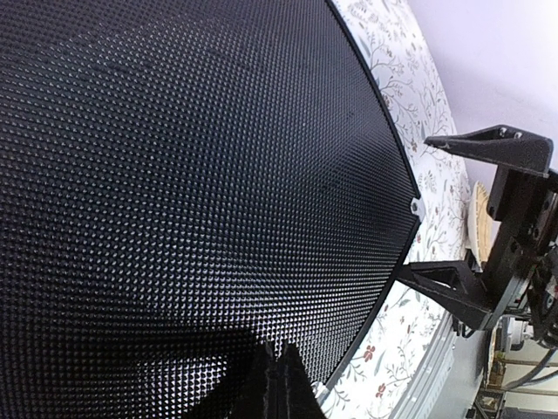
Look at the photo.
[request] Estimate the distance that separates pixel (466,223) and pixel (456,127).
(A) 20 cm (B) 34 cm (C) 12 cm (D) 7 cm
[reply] (A) 20 cm
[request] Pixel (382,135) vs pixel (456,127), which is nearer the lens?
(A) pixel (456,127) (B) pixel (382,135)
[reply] (B) pixel (382,135)
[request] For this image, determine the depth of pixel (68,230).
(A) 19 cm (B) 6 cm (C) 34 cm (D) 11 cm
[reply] (B) 6 cm
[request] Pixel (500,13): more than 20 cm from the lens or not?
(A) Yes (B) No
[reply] (A) Yes
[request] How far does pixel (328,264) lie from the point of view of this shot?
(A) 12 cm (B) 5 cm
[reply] (A) 12 cm
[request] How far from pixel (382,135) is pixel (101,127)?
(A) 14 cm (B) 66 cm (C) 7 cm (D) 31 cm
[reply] (A) 14 cm
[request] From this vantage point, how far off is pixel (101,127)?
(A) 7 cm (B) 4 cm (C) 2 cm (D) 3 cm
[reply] (A) 7 cm
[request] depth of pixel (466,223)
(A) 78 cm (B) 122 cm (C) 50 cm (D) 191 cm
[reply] (C) 50 cm
